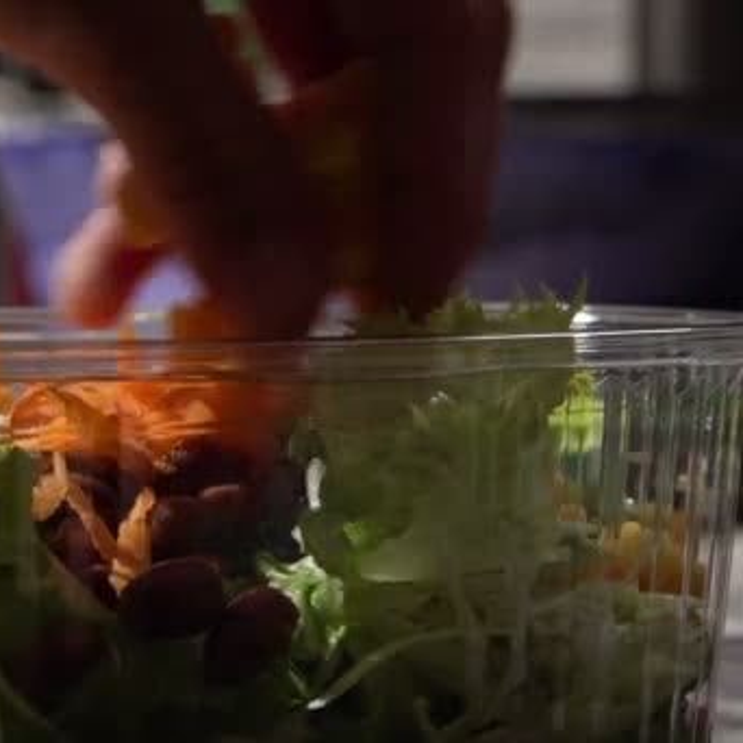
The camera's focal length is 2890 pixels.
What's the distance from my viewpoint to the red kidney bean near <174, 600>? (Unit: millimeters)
about 407mm
